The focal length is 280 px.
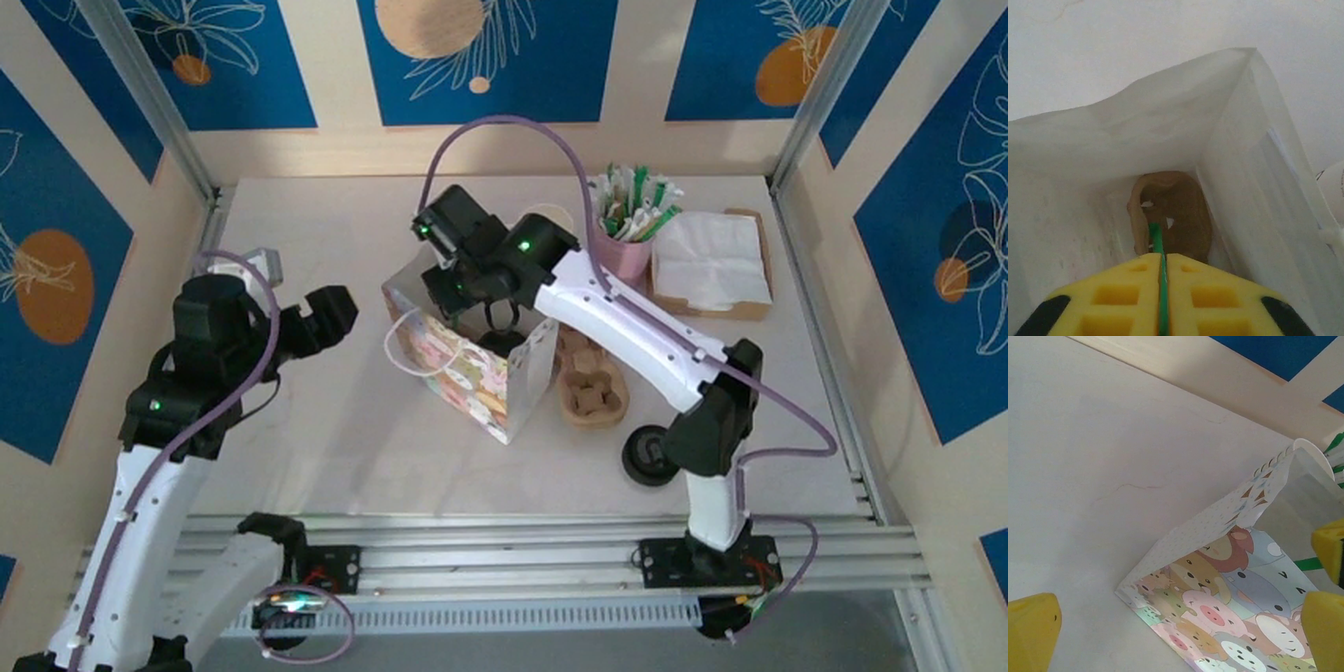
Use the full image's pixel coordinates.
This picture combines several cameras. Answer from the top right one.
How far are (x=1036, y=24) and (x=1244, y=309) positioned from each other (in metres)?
0.454

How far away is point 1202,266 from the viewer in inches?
3.15

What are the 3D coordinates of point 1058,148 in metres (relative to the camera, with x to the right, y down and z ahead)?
(-0.052, -0.009, 0.119)

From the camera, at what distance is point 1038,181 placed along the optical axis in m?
0.148

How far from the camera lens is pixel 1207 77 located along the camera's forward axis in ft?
0.307

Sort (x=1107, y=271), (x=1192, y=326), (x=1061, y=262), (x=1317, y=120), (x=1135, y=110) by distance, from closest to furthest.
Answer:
1. (x=1192, y=326)
2. (x=1107, y=271)
3. (x=1135, y=110)
4. (x=1061, y=262)
5. (x=1317, y=120)

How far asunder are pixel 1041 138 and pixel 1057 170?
57 mm

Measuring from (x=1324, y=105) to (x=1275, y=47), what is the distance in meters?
0.103

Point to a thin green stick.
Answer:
[1156,238]

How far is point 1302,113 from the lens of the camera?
0.367 metres

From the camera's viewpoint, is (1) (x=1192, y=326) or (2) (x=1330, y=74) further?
(2) (x=1330, y=74)

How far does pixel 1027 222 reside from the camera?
4.96 inches

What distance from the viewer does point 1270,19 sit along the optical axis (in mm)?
390

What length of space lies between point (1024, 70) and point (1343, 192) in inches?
16.18

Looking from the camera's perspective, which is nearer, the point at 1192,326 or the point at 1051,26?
the point at 1192,326

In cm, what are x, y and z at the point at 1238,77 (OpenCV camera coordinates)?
(2.2, -3.2, 9.8)

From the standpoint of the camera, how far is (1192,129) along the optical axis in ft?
0.485

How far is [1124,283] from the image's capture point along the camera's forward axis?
0.070 metres
